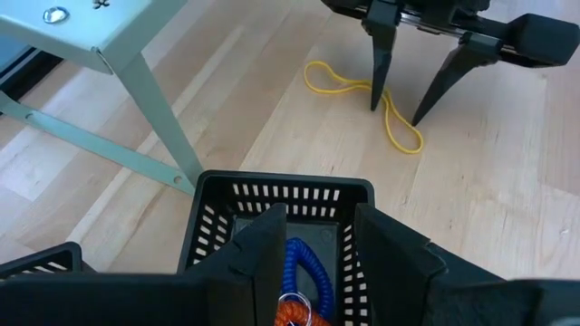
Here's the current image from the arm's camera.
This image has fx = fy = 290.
A caption banner slides in from one edge of the photo. From which edge, top or bottom, must it come to cover the blue coil at (301, 254) before the orange coil at (293, 311)?
Top

Trimming the image upward from its lower edge, which of the orange coil at (293, 311) or the blue coil at (301, 254) is the first to be trimmed off?
The orange coil

